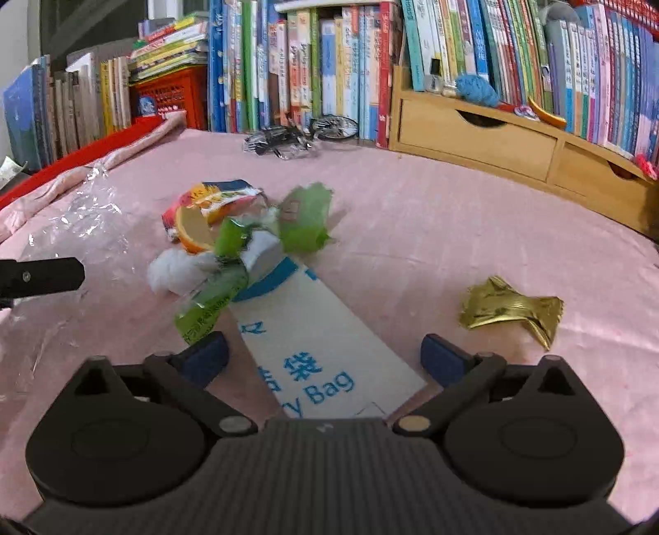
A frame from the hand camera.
Question: I need to know: is the spot at (379,282) over 10 cm from the camera? (yes/no)
Answer: Yes

Question: please estimate depth for the spot at (311,290)
(in centimeters) Number only.
Answer: 18.7

Question: in the picture how much farther away the spot at (363,277) is than the spot at (327,390)
(in centimeters) Number only.
Answer: 6.2

Question: Which is closer: the spot at (452,108), the spot at (338,57)?
Answer: spot at (452,108)

